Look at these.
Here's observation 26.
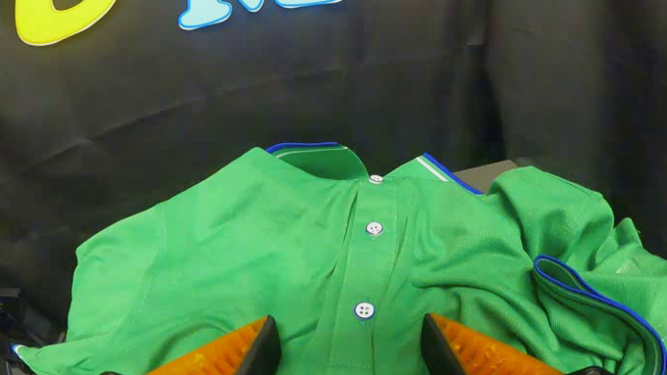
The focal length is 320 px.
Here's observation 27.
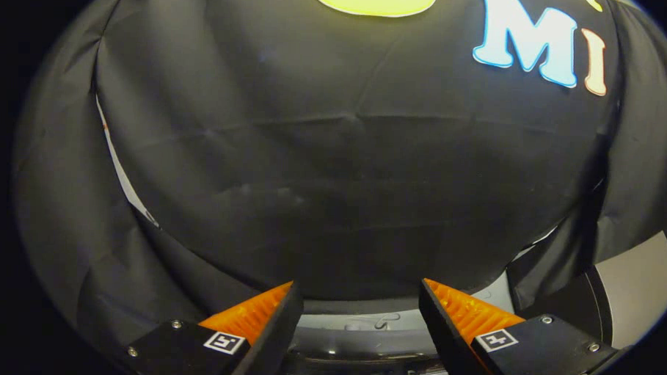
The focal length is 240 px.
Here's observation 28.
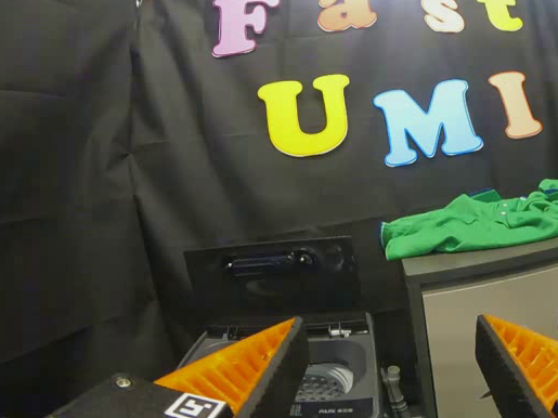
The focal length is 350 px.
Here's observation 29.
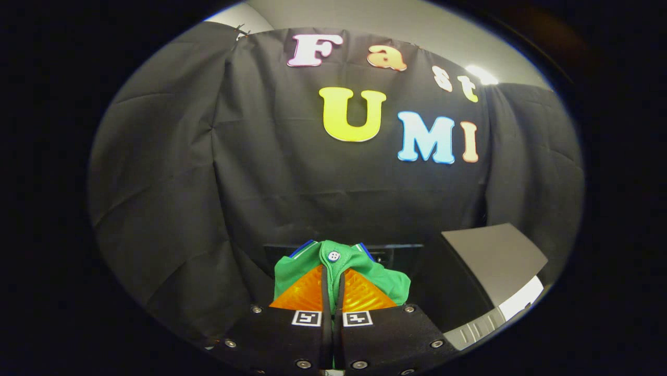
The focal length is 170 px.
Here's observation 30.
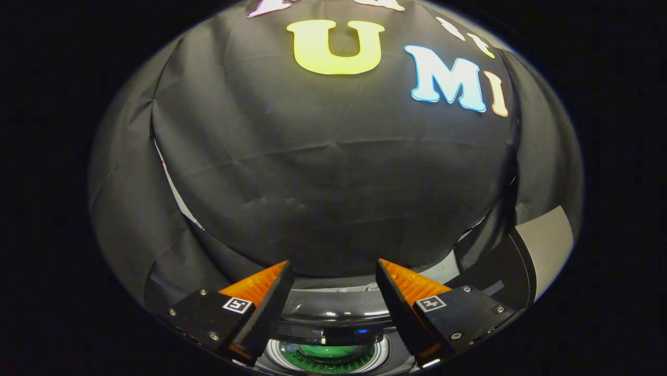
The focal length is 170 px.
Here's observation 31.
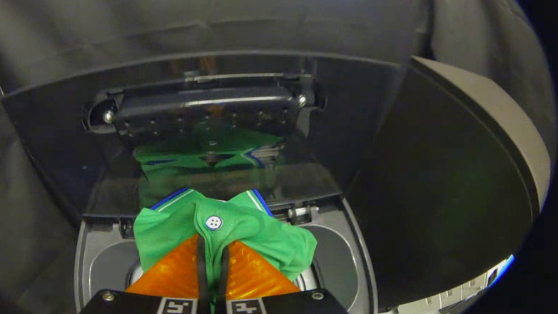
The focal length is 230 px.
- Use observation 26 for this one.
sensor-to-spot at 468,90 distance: 786 mm
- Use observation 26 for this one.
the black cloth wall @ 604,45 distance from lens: 431 mm
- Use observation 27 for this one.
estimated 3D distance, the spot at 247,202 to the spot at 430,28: 645 mm
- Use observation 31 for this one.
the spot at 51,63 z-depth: 313 mm
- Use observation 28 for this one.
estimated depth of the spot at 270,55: 1196 mm
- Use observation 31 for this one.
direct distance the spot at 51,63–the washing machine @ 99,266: 551 mm
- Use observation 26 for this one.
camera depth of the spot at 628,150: 474 mm
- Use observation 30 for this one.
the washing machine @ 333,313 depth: 234 mm
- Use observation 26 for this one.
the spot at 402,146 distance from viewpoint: 848 mm
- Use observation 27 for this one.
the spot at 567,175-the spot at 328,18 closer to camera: the spot at 328,18
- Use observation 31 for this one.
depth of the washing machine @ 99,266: 189 mm
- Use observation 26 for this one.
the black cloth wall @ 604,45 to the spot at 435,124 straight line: 520 mm
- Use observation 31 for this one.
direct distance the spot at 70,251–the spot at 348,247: 769 mm
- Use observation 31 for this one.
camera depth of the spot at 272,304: 70 mm
